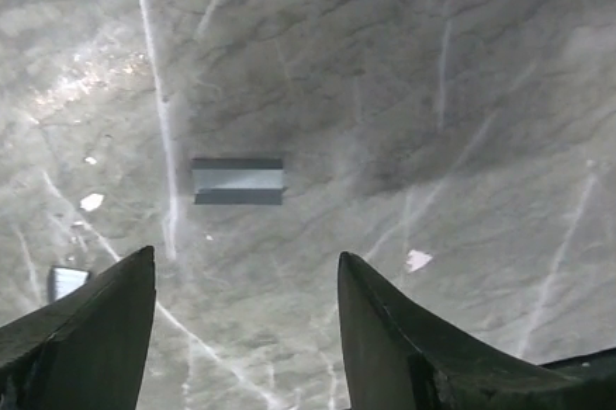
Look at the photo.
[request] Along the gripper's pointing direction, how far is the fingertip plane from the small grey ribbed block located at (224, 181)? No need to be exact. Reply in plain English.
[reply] Estimated 3 cm.
